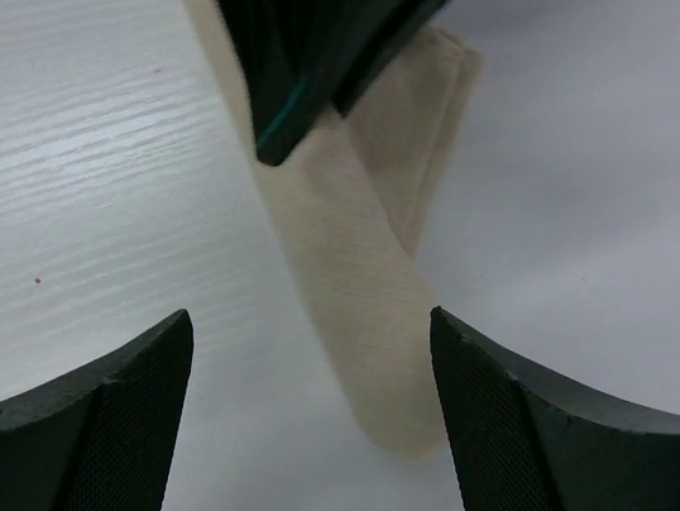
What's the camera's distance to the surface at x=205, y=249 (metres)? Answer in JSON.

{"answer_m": 0.199}

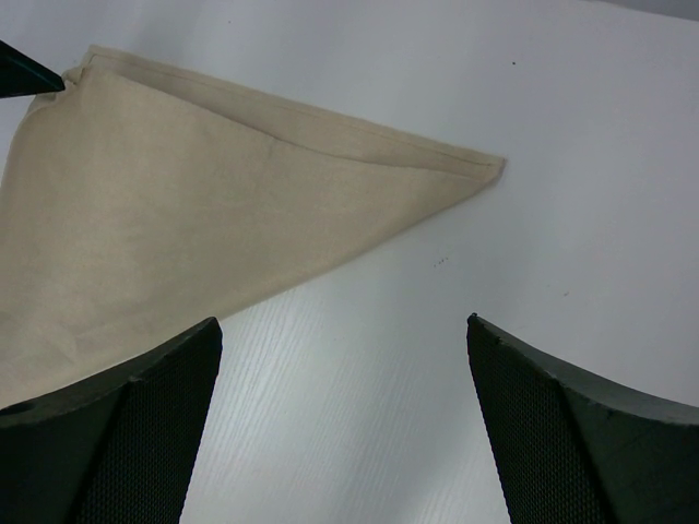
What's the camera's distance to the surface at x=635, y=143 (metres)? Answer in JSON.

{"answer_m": 0.363}

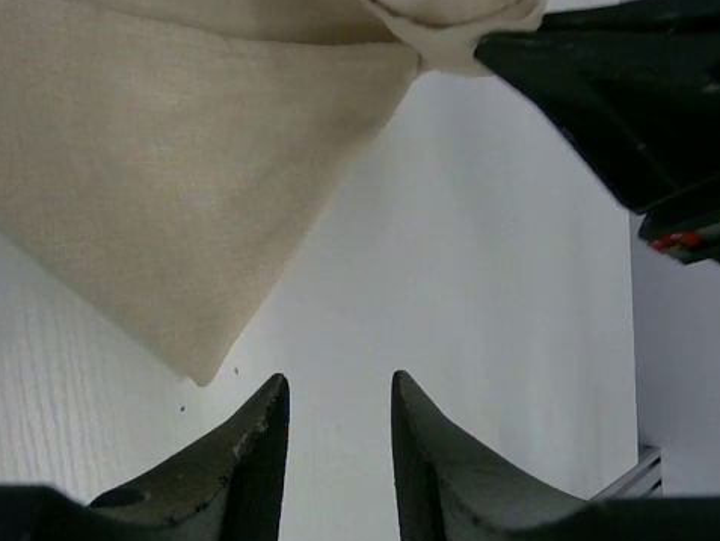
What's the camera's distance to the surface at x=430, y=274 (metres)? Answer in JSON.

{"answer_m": 0.423}

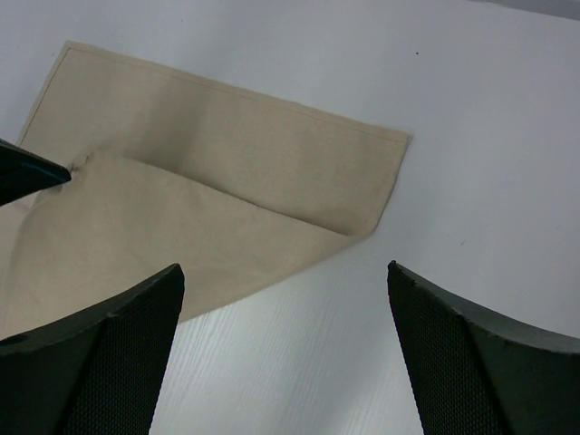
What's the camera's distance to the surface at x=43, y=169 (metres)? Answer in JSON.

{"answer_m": 0.323}

